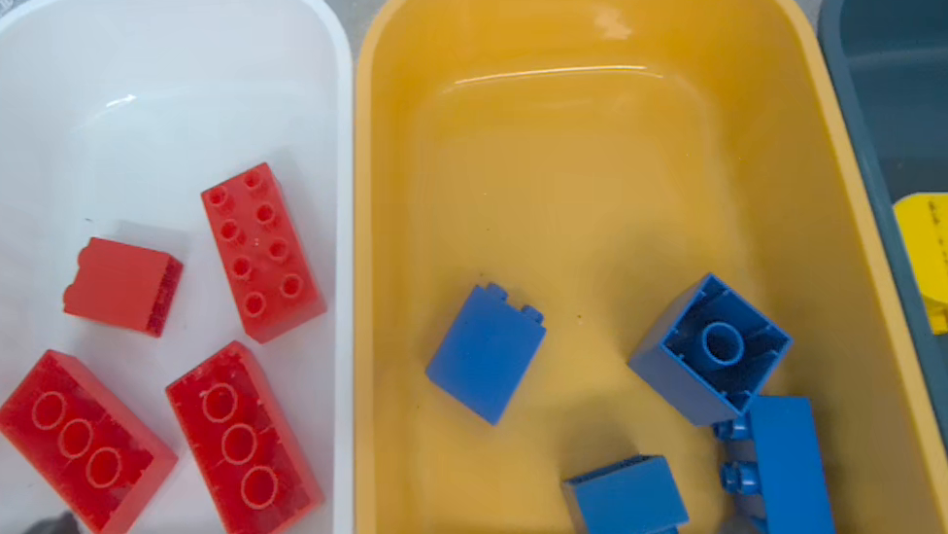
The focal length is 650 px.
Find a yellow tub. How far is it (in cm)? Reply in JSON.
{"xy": [603, 142], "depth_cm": 29.0}
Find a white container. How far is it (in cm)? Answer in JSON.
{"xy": [124, 93], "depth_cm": 31.8}
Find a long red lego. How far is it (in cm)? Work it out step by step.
Position in the image: (227, 413)
Endpoints: (200, 468), (289, 427)
Size in the image = √((289 − 200)² + (468 − 427)²) = 98 px
True size ≈ 3.6 cm
Distance = focal length × true size ÷ size in the image = 650 × 3.6 ÷ 98 = 23.9 cm
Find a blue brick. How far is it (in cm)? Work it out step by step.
Position in the image: (480, 365)
Endpoints: (459, 400), (511, 308)
Size in the image = √((511 − 459)² + (400 − 308)²) = 106 px
True size ≈ 3.8 cm
Distance = focal length × true size ÷ size in the image = 650 × 3.8 ÷ 106 = 23.3 cm
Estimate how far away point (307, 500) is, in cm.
22.7
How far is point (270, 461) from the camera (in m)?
0.238
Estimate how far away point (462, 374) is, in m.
0.245
